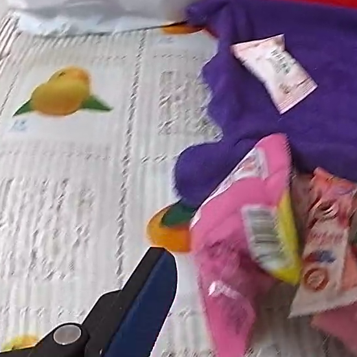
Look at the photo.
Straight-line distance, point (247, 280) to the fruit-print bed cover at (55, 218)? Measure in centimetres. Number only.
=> 15
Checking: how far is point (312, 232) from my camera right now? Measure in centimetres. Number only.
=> 21
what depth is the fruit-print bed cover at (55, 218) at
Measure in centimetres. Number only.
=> 28
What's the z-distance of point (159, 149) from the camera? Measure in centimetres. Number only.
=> 31
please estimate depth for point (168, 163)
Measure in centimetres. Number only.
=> 31
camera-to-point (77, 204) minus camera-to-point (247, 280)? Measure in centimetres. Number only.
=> 9
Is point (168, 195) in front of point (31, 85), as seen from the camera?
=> Yes
